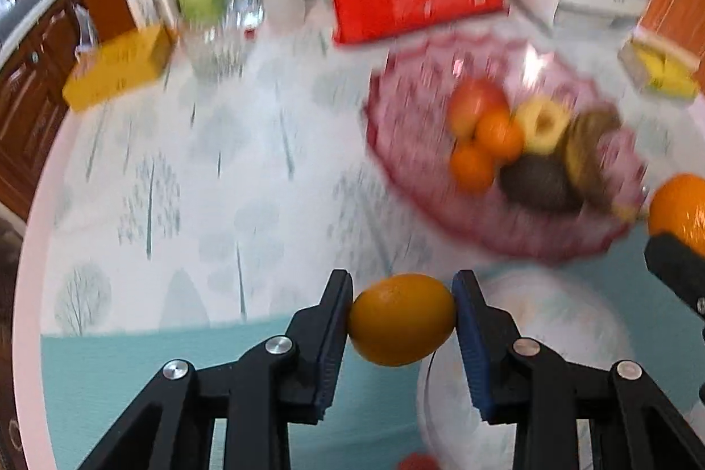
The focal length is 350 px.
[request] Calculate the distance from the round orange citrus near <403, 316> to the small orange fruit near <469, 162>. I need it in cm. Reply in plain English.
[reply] Straight-line distance, the round orange citrus near <403, 316> to the small orange fruit near <469, 162>: 21.4 cm.
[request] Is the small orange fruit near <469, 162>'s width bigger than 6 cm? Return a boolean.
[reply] False
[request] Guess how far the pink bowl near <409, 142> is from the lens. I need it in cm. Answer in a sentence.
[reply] Looking through the camera, the pink bowl near <409, 142> is about 32.1 cm away.
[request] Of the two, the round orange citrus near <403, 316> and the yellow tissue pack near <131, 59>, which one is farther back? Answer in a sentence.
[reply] As for the round orange citrus near <403, 316> and the yellow tissue pack near <131, 59>, the farther away is the yellow tissue pack.
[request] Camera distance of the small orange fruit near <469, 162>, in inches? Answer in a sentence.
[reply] The estimated depth of the small orange fruit near <469, 162> from the camera is 11.7 in.
